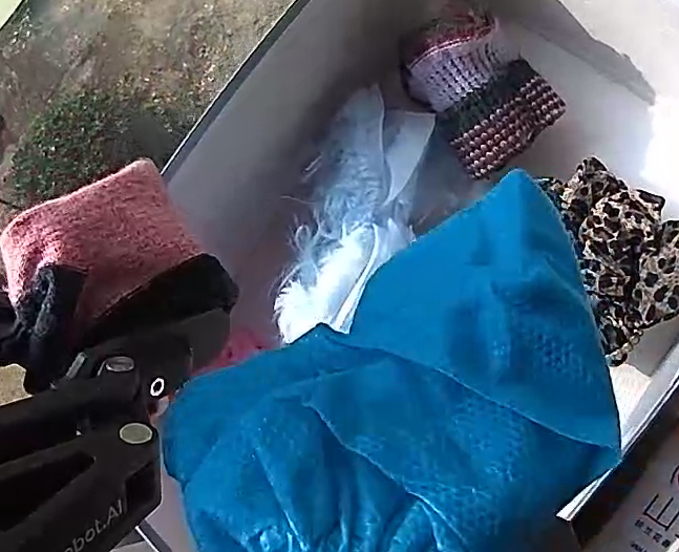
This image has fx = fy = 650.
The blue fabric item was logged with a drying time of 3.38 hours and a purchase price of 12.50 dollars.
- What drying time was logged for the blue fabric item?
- 3.38 hours
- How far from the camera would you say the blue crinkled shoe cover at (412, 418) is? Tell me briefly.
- 81 mm from the camera.
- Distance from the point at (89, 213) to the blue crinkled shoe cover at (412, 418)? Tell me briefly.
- Approximately 118 mm.
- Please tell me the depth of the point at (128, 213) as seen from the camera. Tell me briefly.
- 170 mm, roughly.
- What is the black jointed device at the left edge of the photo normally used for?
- Gripping and picking up objects
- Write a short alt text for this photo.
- Robot gripper beside a box of assorted fabric items
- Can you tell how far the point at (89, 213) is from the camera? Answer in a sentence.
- Its depth is about 165 mm.
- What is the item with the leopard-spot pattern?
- A bunched-up piece of fabric, possibly a scrunchie
